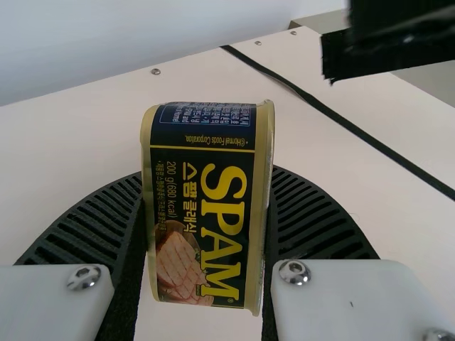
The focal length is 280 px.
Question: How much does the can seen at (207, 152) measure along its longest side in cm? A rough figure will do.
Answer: 8 centimeters

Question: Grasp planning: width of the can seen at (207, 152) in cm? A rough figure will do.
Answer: 5 centimeters

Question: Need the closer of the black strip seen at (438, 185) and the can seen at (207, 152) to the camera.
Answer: the can

